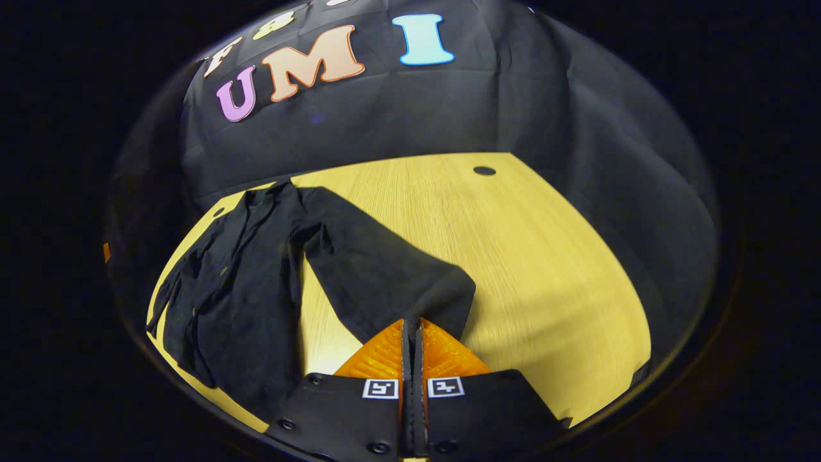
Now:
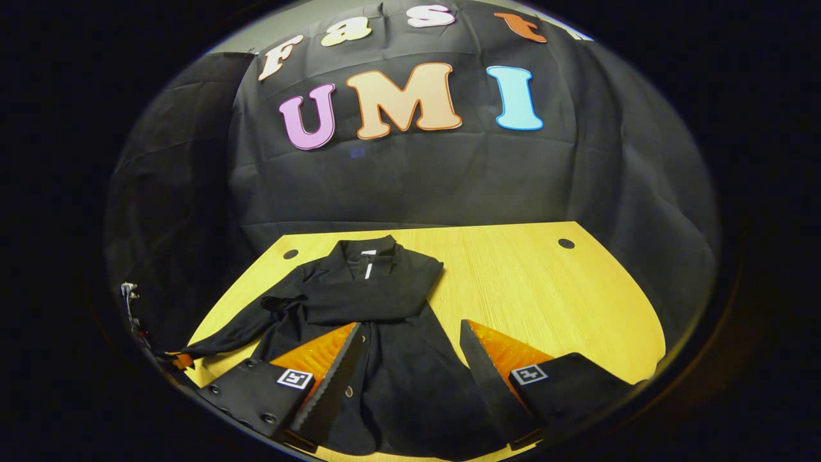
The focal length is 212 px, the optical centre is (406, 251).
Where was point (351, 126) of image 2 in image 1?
[268, 94]
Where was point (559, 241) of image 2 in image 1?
[475, 169]
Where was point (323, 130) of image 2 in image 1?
[247, 102]
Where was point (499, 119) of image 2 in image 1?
[403, 58]
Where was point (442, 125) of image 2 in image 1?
[345, 74]
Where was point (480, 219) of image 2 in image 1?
[392, 155]
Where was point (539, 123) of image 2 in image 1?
[449, 56]
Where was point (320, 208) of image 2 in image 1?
[252, 169]
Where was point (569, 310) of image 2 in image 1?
[445, 233]
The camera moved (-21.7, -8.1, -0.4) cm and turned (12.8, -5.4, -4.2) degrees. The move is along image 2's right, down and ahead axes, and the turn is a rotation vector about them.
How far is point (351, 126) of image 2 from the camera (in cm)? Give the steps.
In image 1: (268, 94)
Lens distortion: too large to triangulate
Depth ≈ 60.6 cm
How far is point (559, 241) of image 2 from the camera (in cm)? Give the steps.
In image 1: (475, 169)
Lens distortion: too large to triangulate
Depth ≈ 49.7 cm
